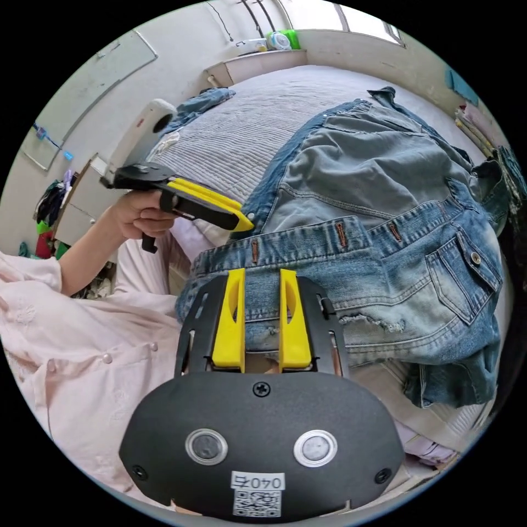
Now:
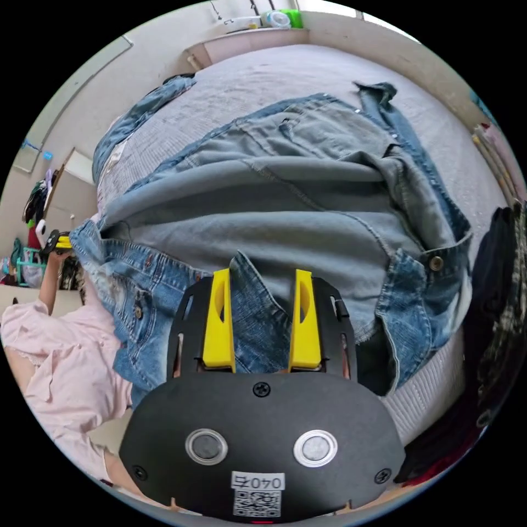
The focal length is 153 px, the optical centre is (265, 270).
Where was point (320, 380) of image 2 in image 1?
on the gripper
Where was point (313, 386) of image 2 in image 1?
on the gripper
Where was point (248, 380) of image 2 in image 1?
on the gripper
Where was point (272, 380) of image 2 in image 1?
on the gripper
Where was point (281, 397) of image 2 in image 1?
on the gripper
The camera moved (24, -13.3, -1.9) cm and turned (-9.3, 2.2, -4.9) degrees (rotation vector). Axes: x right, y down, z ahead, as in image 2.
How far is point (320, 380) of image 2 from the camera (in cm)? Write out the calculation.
Match in image 1: it moves with the camera, so can't triangulate
Depth by eye ≈ 4.6 cm
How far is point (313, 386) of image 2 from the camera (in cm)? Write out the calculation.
Match in image 1: it moves with the camera, so can't triangulate
Depth by eye ≈ 4.5 cm
